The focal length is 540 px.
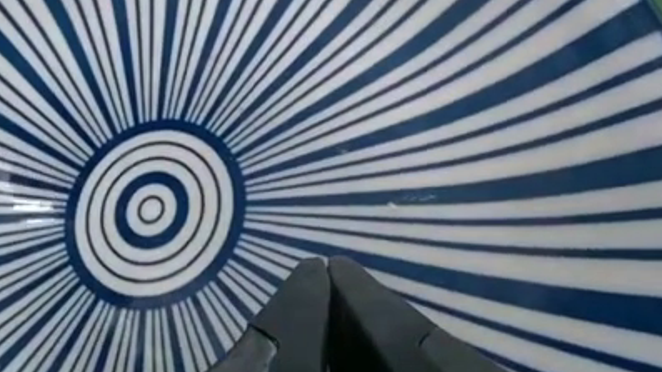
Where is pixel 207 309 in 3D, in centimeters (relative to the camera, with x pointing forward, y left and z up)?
(12.9, 3.0, -3.0)

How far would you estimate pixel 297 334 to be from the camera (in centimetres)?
7.1

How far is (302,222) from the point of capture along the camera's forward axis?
0.420 feet

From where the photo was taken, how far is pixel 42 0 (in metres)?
0.143

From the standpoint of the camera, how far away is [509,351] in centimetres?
10.8

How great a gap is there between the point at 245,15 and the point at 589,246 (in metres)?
0.097

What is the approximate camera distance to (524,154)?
0.391ft

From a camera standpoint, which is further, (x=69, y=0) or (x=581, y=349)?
(x=69, y=0)

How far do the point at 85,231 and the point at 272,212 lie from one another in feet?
0.166

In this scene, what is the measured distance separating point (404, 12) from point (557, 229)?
0.201ft

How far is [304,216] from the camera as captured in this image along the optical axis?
128mm

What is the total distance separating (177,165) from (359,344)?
8.0 centimetres

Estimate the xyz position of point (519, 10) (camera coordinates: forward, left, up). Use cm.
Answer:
(12.4, -4.2, 3.9)

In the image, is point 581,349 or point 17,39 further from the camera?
point 17,39

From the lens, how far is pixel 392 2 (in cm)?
13.3

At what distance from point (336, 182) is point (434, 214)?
2.4 centimetres

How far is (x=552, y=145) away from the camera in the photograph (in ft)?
0.386

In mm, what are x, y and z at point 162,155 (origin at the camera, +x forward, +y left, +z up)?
(139, 44, 8)

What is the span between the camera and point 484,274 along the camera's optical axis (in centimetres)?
11.5

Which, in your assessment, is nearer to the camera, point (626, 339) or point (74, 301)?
point (626, 339)

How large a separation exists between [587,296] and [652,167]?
2.8 cm
